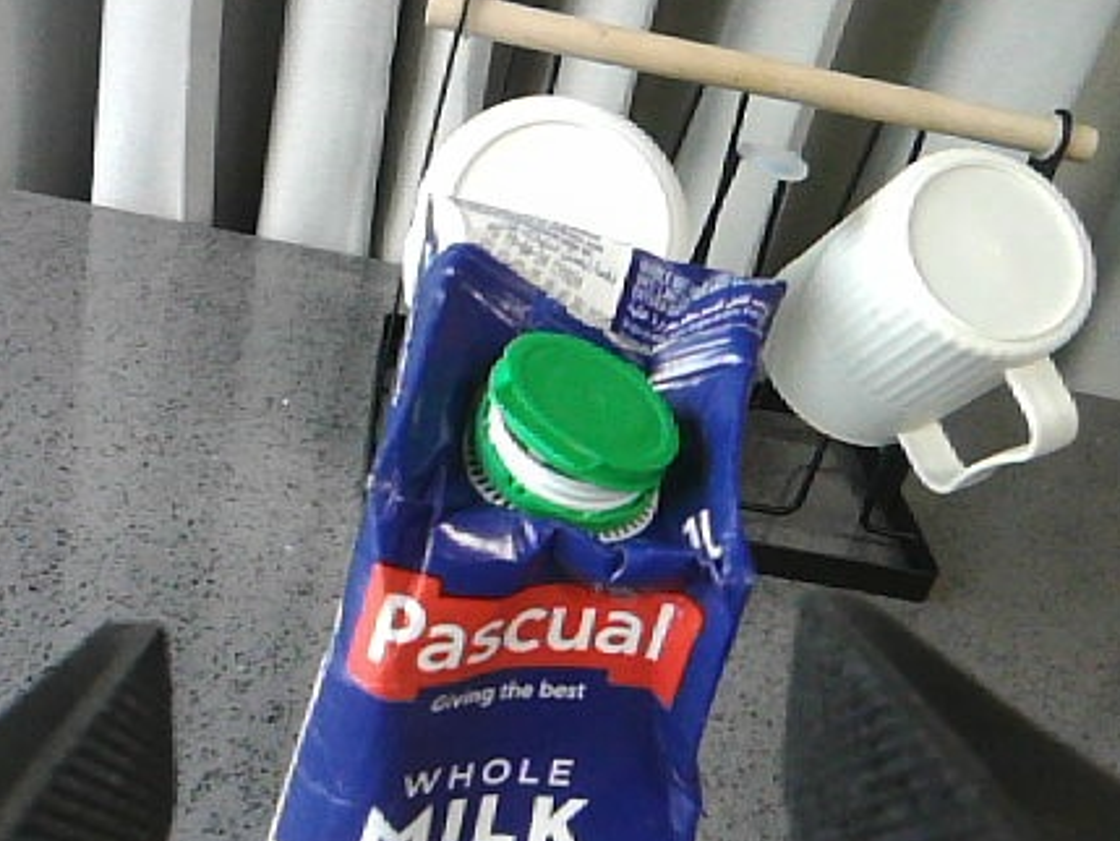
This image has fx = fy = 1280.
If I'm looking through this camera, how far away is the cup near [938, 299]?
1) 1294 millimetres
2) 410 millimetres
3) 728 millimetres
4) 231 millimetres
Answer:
2
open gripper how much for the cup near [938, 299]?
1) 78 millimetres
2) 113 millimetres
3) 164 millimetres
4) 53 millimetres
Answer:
2
